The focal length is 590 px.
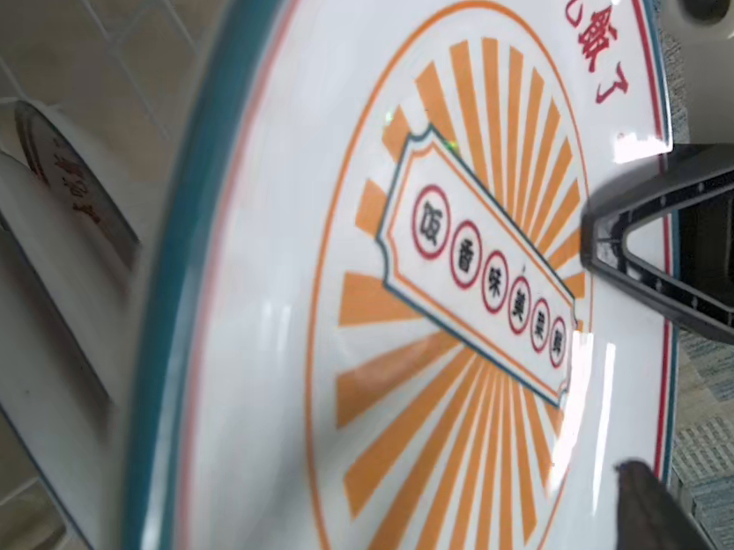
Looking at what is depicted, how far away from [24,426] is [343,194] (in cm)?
12.5

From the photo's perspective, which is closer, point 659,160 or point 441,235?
point 441,235

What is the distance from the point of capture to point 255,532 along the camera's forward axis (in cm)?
8.3

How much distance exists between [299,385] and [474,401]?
0.198 feet

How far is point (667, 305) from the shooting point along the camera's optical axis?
0.609 feet

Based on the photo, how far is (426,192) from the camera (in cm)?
11.4

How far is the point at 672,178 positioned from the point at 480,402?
104 millimetres

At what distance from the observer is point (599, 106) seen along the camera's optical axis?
170 millimetres

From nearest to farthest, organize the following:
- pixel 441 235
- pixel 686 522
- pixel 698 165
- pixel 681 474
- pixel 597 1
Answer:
pixel 686 522 → pixel 441 235 → pixel 597 1 → pixel 698 165 → pixel 681 474

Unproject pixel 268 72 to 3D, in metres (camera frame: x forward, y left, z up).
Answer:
(0.069, 0.011, 0.022)

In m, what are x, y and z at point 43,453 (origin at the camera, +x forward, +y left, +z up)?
(0.177, 0.080, -0.040)

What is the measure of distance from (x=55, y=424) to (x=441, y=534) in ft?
0.356

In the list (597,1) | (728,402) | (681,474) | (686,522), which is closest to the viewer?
(686,522)

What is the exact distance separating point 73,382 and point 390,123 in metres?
0.131

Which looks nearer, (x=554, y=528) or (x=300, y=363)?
(x=300, y=363)

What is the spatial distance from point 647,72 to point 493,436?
128 mm

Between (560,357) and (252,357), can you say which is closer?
(252,357)

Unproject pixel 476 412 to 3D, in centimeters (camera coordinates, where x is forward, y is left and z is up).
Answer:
(14.1, -2.6, -2.8)

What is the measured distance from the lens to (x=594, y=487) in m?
0.196

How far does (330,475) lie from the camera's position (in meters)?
0.094

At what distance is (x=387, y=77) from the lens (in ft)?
0.314

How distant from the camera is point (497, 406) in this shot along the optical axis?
0.148 meters

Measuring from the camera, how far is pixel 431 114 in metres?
0.111
